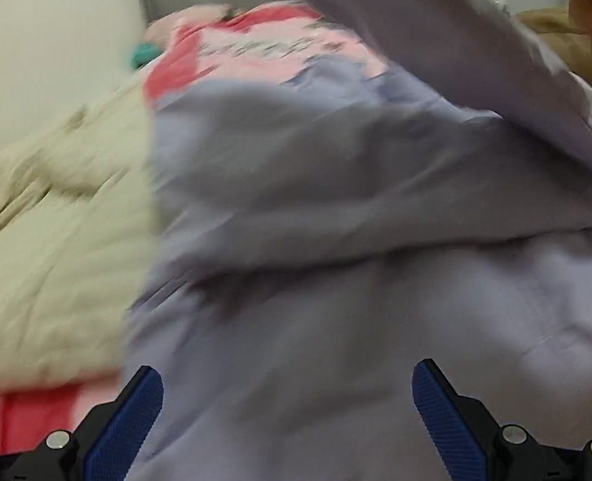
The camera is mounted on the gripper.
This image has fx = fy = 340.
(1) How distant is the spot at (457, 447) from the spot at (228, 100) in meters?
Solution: They're about 0.247 m apart.
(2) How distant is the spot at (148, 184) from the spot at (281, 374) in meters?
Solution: They're about 0.175 m apart.
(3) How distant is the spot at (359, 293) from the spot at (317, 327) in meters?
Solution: They're about 0.033 m apart.
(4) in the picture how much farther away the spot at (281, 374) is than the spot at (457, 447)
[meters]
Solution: Roughly 0.100 m.
